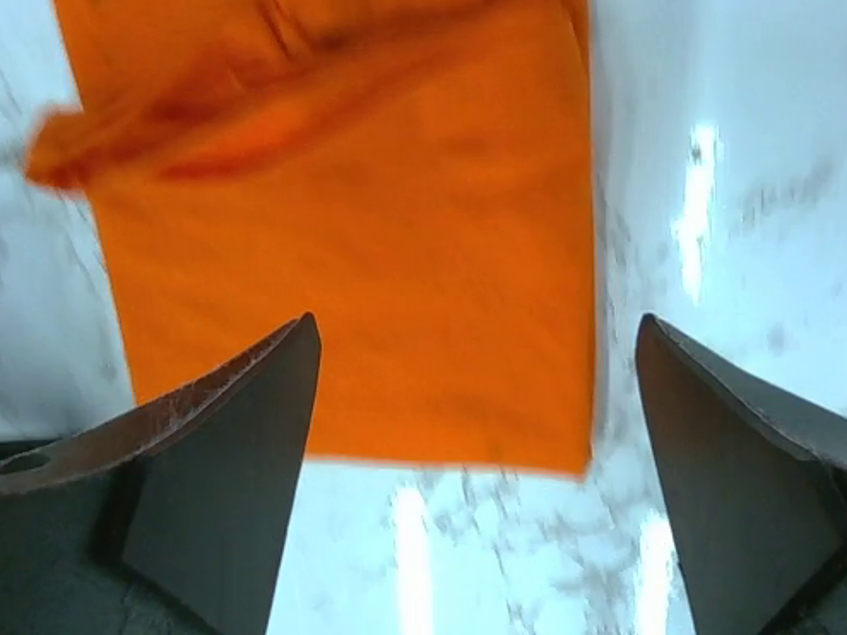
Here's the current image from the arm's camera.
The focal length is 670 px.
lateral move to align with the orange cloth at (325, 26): 5.0 cm left
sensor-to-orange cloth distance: 22.4 cm
